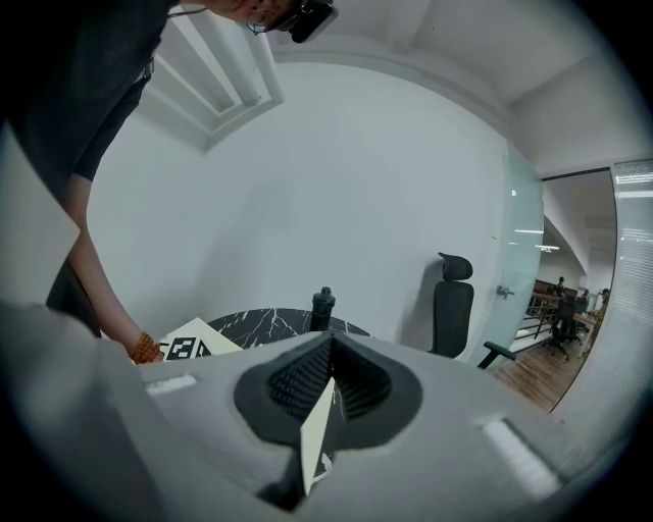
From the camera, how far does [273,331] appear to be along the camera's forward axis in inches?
23.18

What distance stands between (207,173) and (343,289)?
1269 mm

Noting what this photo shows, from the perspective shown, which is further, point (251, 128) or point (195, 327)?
point (251, 128)

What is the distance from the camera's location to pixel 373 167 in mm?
886

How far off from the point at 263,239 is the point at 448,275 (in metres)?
1.168

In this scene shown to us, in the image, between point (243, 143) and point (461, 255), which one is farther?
point (461, 255)

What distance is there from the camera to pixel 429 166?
88.6 centimetres

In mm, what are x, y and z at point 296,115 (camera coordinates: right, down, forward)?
(-224, -979, 824)

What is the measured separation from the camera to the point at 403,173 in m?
0.893

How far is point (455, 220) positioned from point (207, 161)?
1.880 metres

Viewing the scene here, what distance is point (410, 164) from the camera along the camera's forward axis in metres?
0.884

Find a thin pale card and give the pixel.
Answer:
(316, 433)

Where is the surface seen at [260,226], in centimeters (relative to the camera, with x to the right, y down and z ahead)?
(-43.4, -19.7, 92.1)

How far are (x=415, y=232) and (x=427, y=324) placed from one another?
0.718 m

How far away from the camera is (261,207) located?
2.972ft

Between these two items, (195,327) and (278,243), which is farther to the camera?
(278,243)

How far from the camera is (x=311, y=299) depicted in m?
0.984

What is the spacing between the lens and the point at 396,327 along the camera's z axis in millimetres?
1026
